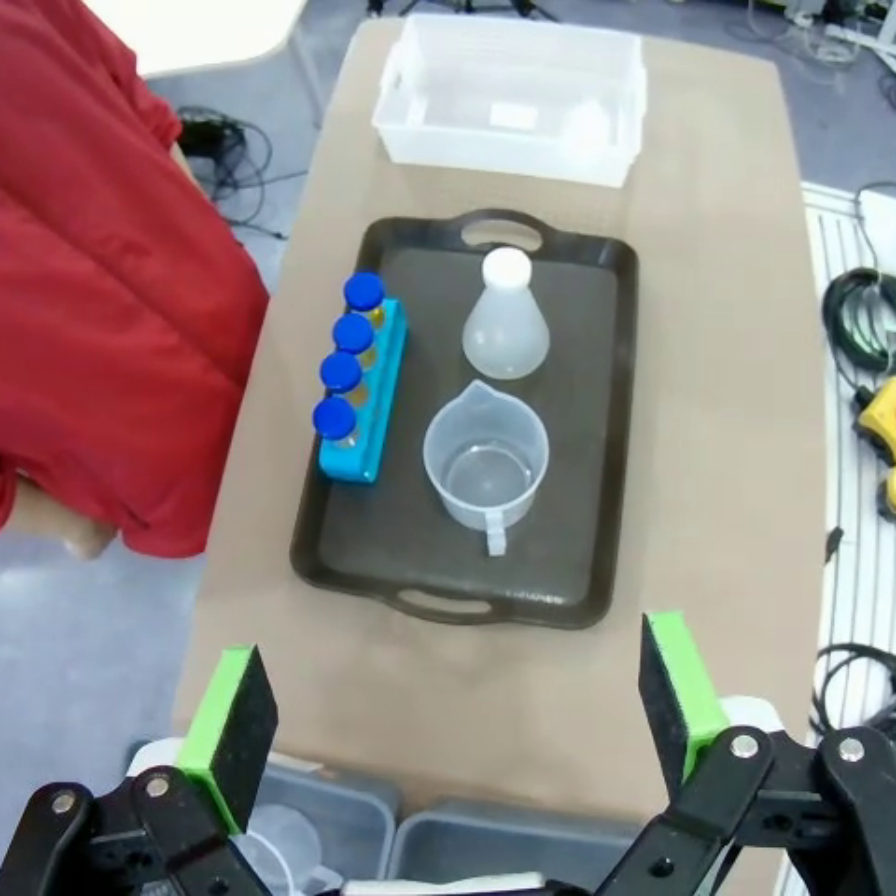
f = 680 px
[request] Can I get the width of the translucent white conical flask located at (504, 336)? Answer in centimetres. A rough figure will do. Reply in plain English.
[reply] A grasp on the translucent white conical flask located at (504, 336) requires a jaw opening of about 6 cm.
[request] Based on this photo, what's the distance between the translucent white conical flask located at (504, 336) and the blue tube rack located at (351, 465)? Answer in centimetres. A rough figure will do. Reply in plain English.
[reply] The distance from the translucent white conical flask located at (504, 336) to the blue tube rack located at (351, 465) is 18 cm.
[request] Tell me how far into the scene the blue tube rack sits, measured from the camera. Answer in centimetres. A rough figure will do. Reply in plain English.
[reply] The camera is separated from the blue tube rack by 59 cm.
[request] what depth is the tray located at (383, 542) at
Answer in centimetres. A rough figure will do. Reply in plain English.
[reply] The tray located at (383, 542) lies at roughly 62 cm from the camera.
